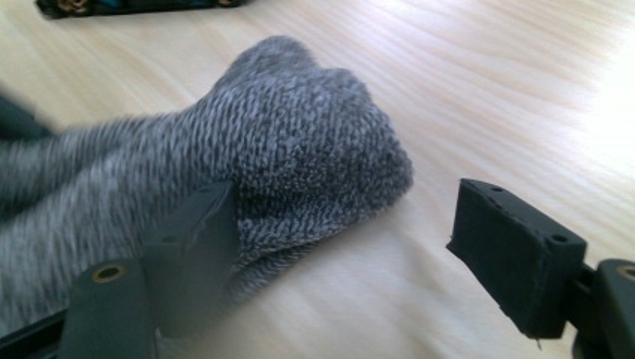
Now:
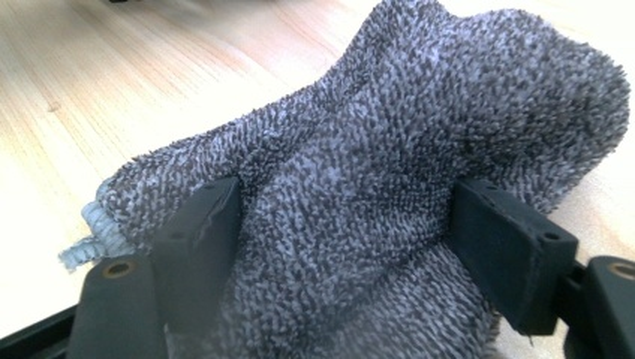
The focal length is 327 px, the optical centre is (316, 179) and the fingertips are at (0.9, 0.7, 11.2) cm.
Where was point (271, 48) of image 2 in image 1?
[196, 71]
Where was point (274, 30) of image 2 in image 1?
[202, 54]
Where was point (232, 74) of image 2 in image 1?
[157, 93]
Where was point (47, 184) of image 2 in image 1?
out of view
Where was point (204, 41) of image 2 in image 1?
[137, 62]
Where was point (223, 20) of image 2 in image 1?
[157, 41]
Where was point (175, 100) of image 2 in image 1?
[98, 116]
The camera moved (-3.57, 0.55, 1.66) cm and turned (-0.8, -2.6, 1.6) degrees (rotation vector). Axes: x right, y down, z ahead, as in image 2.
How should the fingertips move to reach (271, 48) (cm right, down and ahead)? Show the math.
Match in image 1: (196, 71)
Lens distortion: small
Corrected for the turn = (196, 71) rotated by (0.8, 2.6, -1.6) degrees = (209, 71)
Disparity in x = 209 - 271 = -62 px
Pixels from centre = 209 - 316 = -107 px
Depth = (focal length · move right - pixels from centre · move ahead) / disparity = (327 · (-3.57) - (-107) · 1.66) / (-62) = (-1167.39 - (-177.62)) / (-62) = -989.77 / (-62) = 16.0 cm
Right of the camera = (x - centre x) · depth / focal length = (271 - 316) · 16.0 / 327 = -2.2 cm
Down from the camera = (y - centre y) · depth / focal length = (48 - 179) · 16.0 / 327 = -6.4 cm
From the fingertips = (right, down, depth) - fingertips = (-2.2, -6.4, 16.0) - (0.9, 0.7, 11.2) = (-3.1, -7.1, 4.8) cm
Between the fingers? no
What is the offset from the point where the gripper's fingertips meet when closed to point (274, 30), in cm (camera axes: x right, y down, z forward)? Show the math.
Match in image 1: (202, 54)
Lens distortion: small
Corrected for the turn = (202, 54) rotated by (0.8, 2.6, -1.6) degrees = (214, 54)
Disparity in x = 214 - 274 = -60 px
Pixels from centre = 214 - 316 = -102 px
Depth = (focal length · move right - pixels from centre · move ahead) / disparity = (327 · (-3.57) - (-102) · 1.66) / (-60) = (-1167.39 - (-169.32)) / (-60) = -998.07 / (-60) = 16.6 cm
Right of the camera = (x - centre x) · depth / focal length = (274 - 316) · 16.6 / 327 = -2.1 cm
Down from the camera = (y - centre y) · depth / focal length = (30 - 179) · 16.6 / 327 = -7.6 cm
From the fingertips = (right, down, depth) - fingertips = (-2.1, -7.6, 16.6) - (0.9, 0.7, 11.2) = (-3.0, -8.3, 5.4) cm
Between the fingers? no
